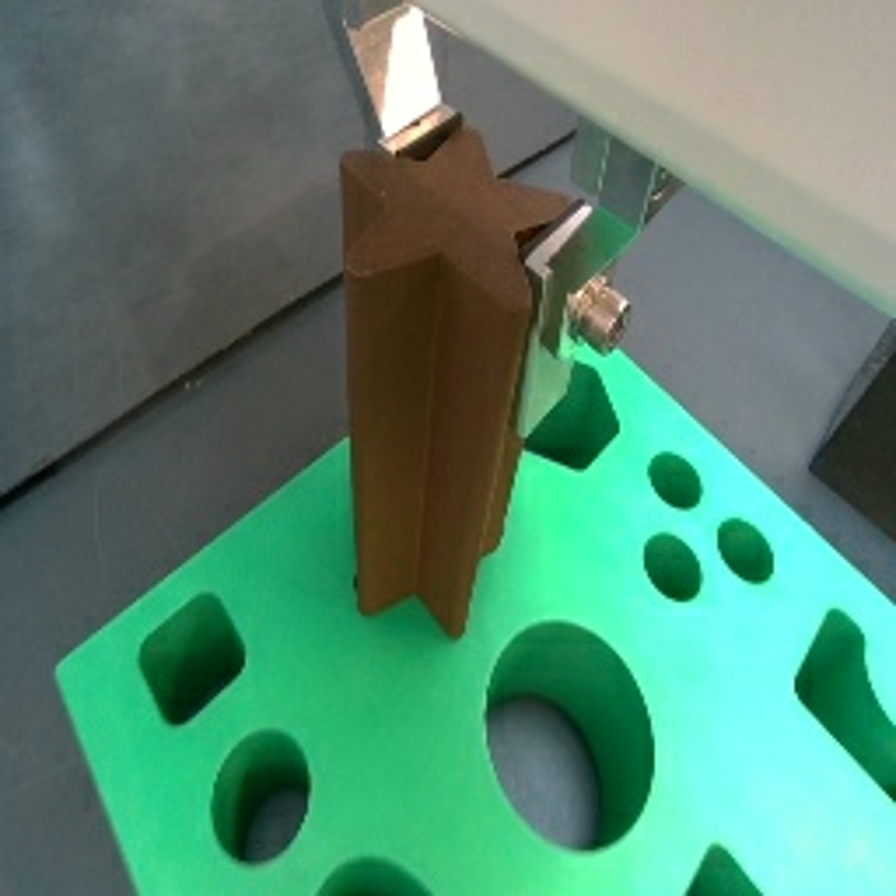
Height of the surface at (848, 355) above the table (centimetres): 0.0
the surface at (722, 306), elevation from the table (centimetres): 0.0
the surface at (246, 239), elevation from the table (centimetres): 3.3
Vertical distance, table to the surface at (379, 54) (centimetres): 16.2
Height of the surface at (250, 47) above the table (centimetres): 8.6
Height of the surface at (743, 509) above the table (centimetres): 4.9
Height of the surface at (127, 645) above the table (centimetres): 4.8
